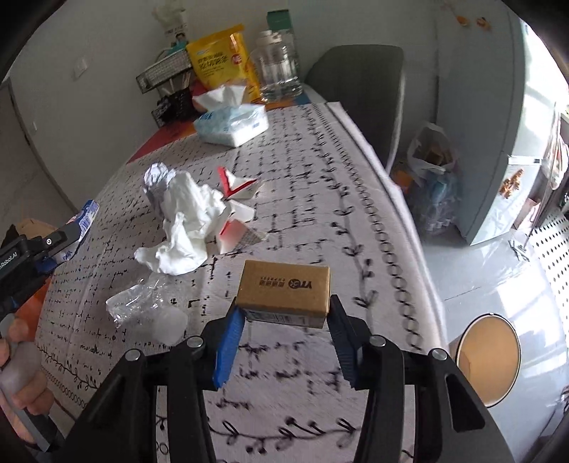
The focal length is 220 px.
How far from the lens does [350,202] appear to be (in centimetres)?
21.9

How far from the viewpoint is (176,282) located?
19.9cm

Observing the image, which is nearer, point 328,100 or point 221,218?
point 221,218

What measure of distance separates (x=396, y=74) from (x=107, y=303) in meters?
0.827

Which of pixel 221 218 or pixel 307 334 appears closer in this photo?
pixel 307 334

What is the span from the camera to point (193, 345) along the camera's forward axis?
0.238 feet

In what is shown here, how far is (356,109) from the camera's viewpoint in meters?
0.716

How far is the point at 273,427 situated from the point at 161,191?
26.6 cm

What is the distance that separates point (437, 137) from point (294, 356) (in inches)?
47.93

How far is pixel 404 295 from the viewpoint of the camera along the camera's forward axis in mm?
147

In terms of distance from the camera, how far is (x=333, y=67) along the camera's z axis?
0.666m

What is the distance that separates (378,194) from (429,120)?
44.54 inches

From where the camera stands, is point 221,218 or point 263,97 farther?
point 263,97

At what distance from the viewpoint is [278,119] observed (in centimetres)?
41.9

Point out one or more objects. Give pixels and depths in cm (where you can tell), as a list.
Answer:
- grey chair (359, 78): 62.5 cm
- foil ball (157, 175): 24.7 cm
- crumpled white tissue (185, 221)
- round bin (487, 360)
- small brown cardboard box (285, 289): 10.4 cm
- plastic bag (430, 150): 83.9 cm

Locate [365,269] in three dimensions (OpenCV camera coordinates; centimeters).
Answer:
(6.6, 2.0, 16.9)

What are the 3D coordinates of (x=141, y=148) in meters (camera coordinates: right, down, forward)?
(-0.524, -0.352, 0.617)

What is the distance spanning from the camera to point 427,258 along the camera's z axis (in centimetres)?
91.5
